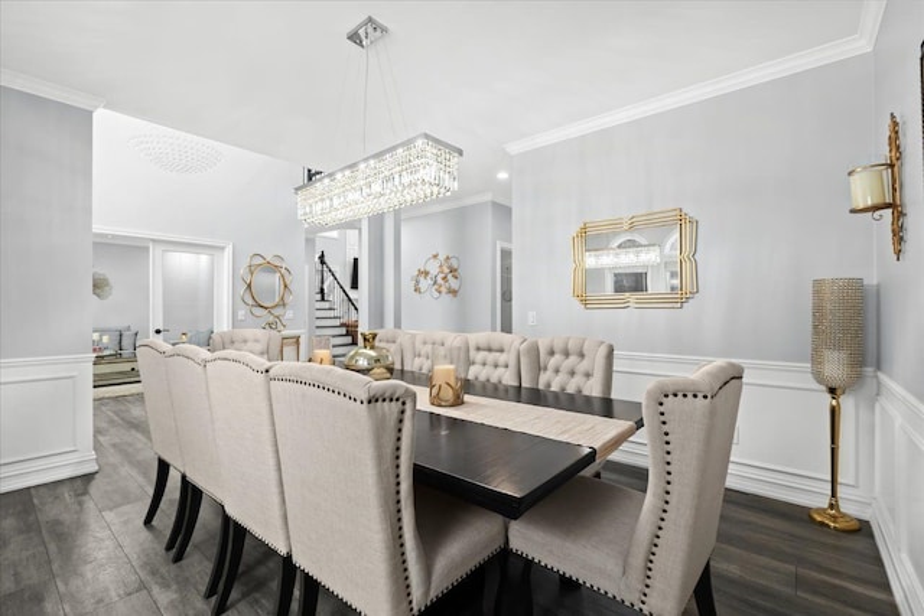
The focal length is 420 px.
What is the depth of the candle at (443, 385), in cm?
194.3
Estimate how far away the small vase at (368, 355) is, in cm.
245.9
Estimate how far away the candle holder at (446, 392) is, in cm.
193.7
